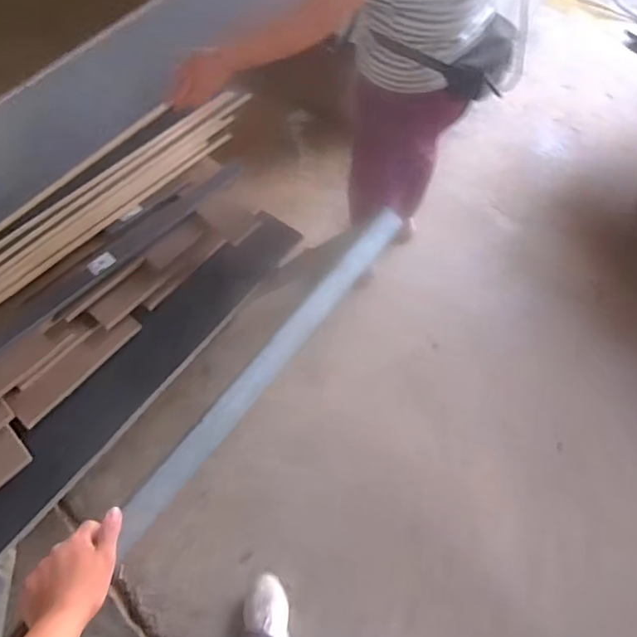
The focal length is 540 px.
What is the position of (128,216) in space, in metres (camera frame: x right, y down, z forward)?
(-0.520, -0.283, 1.421)

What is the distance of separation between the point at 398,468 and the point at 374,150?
3.092 feet

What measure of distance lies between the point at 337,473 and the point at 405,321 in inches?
21.38

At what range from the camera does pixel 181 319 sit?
1628mm

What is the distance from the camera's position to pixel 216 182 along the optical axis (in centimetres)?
151.4

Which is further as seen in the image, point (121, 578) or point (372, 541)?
point (372, 541)

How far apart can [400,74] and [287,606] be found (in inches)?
53.57

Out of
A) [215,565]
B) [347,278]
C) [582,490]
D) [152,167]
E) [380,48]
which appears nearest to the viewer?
[347,278]

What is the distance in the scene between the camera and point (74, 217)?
131.4 centimetres

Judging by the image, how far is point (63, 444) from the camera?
1235 mm

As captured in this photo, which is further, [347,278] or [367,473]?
[367,473]

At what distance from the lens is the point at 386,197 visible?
57.88 inches

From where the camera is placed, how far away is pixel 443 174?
9.141 ft

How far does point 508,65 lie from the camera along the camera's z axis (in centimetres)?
128.6

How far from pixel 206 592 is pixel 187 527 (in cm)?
16.4

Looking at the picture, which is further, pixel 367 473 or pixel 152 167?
pixel 367 473

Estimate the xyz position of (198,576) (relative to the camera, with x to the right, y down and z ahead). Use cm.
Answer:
(-32.7, 67.1, 155.2)

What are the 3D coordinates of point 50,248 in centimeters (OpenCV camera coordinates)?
(-66.5, -17.6, 128.6)

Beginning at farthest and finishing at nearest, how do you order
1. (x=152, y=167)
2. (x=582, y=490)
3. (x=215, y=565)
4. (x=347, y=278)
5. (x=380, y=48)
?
(x=582, y=490)
(x=215, y=565)
(x=152, y=167)
(x=380, y=48)
(x=347, y=278)

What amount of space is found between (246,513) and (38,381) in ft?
2.297

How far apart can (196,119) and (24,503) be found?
1040 millimetres

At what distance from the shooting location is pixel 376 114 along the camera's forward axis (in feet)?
4.342

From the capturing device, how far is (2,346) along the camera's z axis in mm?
1240
